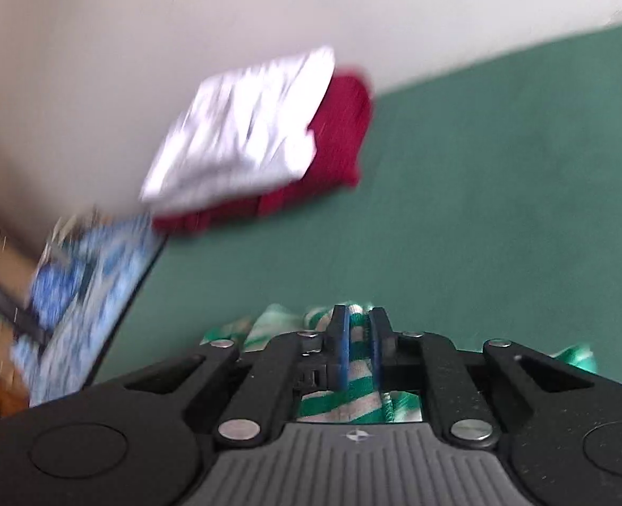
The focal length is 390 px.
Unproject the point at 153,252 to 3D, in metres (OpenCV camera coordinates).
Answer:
(-0.256, 0.003, 0.605)

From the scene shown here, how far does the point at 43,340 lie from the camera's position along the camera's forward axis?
2.126 ft

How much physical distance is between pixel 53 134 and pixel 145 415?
35.62 inches

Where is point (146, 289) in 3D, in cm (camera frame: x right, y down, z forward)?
(-20.9, 4.9, 47.0)

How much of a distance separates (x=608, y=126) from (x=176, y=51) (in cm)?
50.4

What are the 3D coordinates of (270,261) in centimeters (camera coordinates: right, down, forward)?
(-3.5, 0.7, 34.0)

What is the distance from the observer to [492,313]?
0.189 meters

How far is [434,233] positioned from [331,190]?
0.404ft

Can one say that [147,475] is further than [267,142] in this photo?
No

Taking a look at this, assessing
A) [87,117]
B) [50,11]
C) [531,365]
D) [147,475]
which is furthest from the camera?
[87,117]

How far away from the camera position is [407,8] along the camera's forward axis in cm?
33.4

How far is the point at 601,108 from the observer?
0.210 metres

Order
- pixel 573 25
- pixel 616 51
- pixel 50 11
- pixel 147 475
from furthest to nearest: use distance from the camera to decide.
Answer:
pixel 50 11, pixel 573 25, pixel 616 51, pixel 147 475

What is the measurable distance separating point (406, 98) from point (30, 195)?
123.4cm

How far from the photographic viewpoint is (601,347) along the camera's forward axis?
14.0 centimetres

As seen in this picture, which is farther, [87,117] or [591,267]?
[87,117]

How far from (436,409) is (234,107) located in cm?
31.2

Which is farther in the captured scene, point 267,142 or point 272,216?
point 272,216

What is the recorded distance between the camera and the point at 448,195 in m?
0.258

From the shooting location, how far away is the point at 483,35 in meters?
0.327

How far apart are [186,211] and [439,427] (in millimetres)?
398

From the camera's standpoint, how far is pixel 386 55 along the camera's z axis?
0.385m

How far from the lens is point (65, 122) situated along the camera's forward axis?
671mm
